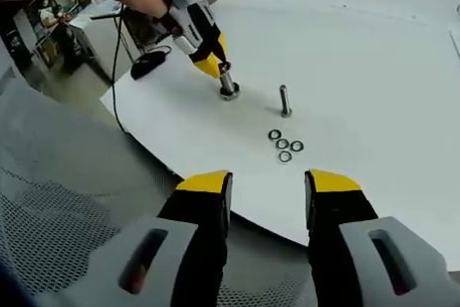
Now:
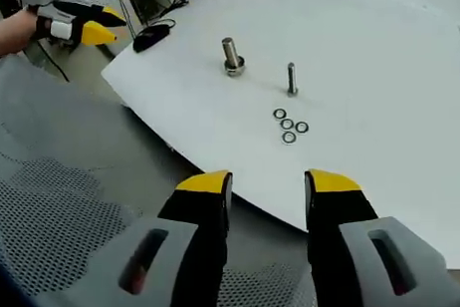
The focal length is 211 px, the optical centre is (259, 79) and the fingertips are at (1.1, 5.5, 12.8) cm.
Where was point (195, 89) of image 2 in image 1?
[192, 114]
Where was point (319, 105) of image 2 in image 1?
[313, 122]
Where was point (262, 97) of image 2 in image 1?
[257, 119]
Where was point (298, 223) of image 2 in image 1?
[298, 237]
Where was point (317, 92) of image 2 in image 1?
[310, 110]
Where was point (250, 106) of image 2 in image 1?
[246, 128]
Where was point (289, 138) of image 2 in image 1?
[285, 158]
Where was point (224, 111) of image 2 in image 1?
[221, 134]
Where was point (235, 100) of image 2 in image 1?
[231, 123]
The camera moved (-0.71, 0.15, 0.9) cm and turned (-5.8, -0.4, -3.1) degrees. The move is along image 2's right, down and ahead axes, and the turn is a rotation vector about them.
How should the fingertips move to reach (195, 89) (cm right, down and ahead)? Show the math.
In image 1: (192, 114)
Lens distortion: small
With the camera's turn undone = (192, 114) rotated by (5.8, 0.4, 3.1) degrees = (193, 89)
Disparity in x = 193 − 195 = -2 px, too small to triangulate
Depth by eye ≈ 35.3 cm
Right of the camera ≈ -11.1 cm
Down from the camera ≈ 1.6 cm
From the fingertips = (right, down, depth) − fingertips = (-11.1, 1.6, 35.3) − (1.1, 5.5, 12.8) = (-12.2, -3.9, 22.5) cm
Would closing now pinch that exact spot? no
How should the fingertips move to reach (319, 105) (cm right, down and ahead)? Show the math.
In image 1: (313, 122)
Lens distortion: small
With the camera's turn undone = (313, 122) rotated by (5.8, 0.4, 3.1) degrees = (312, 103)
Disparity in x = 312 − 319 = -7 px, too small to triangulate
Depth by eye ≈ 29.4 cm
Right of the camera ≈ 8.6 cm
Down from the camera ≈ 3.6 cm
From the fingertips = (right, down, depth) − fingertips = (8.6, 3.6, 29.4) − (1.1, 5.5, 12.8) = (7.5, -1.9, 16.6) cm
Would closing now pinch that exact spot? no
